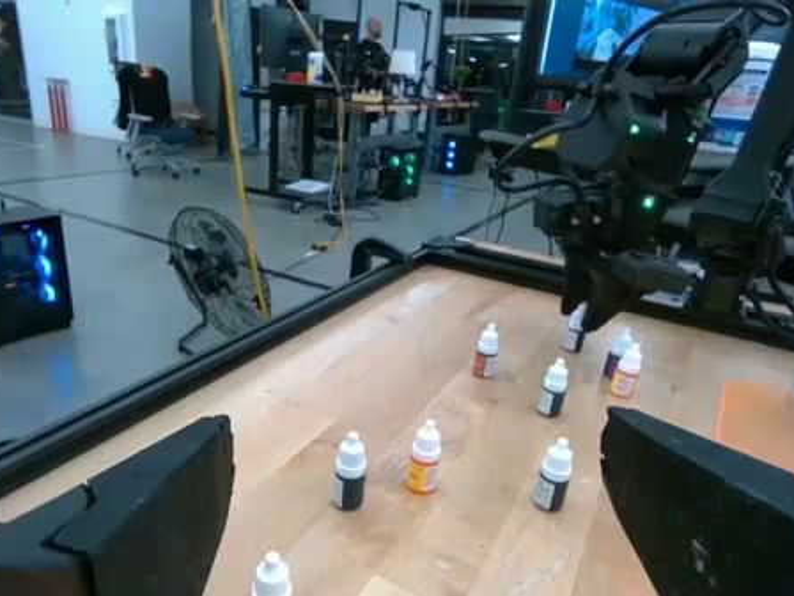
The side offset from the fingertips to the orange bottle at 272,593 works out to 50 millimetres to the left.
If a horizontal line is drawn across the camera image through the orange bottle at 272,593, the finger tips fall above it.
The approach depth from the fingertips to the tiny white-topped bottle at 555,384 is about 319 millimetres.
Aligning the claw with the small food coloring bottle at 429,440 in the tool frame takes 32 millimetres to the right and 136 millimetres down.
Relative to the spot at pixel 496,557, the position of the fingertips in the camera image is higher.
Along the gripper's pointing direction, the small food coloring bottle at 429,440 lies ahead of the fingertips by 219 millimetres.
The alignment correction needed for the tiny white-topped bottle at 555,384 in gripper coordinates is 144 millimetres to the right and 145 millimetres down.
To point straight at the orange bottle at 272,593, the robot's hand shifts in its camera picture down.
